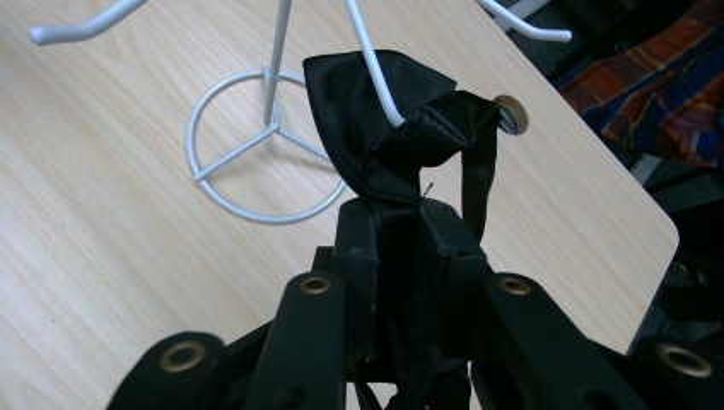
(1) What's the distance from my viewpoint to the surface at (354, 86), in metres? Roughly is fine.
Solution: 0.10
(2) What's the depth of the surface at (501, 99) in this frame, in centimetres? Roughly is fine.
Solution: 42
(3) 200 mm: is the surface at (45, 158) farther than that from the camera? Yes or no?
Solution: Yes
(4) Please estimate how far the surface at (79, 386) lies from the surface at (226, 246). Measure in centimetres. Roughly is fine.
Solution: 12
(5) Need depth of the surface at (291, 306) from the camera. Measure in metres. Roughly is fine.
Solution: 0.07
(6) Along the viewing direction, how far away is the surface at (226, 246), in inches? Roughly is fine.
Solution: 11
